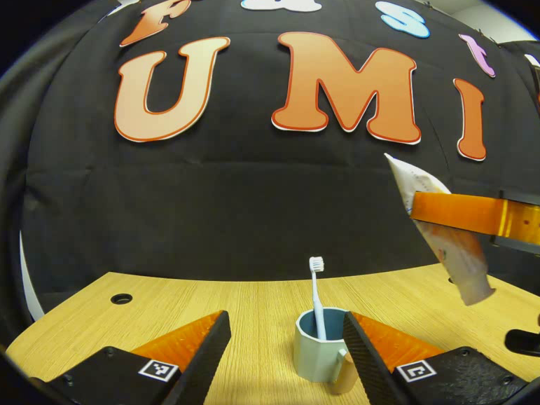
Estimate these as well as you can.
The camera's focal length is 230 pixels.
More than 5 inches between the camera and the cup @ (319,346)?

Yep.

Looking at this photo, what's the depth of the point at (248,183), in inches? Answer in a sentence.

It's about 19.9 inches away.

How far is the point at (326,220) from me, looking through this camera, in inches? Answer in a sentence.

It's about 21.1 inches away.

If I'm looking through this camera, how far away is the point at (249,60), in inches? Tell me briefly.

17.2 inches or so.

